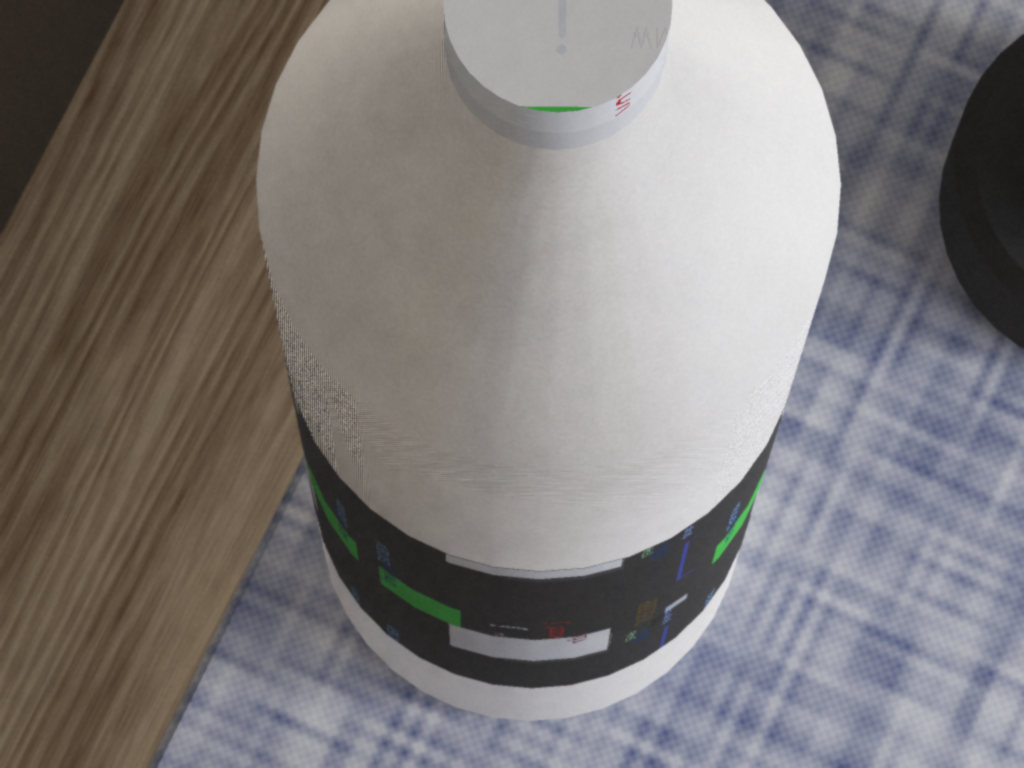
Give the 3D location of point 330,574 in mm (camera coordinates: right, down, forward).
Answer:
(-37, 39, 792)

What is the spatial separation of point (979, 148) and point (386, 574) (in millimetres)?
173

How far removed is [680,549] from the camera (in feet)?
2.170

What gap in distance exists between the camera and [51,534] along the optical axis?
142.3cm

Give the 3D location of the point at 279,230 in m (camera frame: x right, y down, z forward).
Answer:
(-0.035, -0.023, 0.571)

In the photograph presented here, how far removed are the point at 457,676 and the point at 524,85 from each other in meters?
0.275

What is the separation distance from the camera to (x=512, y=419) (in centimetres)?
56.1

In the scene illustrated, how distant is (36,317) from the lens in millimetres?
1443

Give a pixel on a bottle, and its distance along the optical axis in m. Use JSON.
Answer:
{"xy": [542, 322], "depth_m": 0.545}

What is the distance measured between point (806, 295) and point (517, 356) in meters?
0.049

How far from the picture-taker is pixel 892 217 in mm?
821

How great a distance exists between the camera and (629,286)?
1.780 ft

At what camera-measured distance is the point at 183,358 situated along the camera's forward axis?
1440mm

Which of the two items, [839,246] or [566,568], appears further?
[839,246]

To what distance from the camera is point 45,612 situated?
1416mm

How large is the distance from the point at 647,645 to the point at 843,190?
0.130 meters

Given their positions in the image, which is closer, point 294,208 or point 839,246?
point 294,208

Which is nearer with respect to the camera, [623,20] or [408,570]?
[623,20]
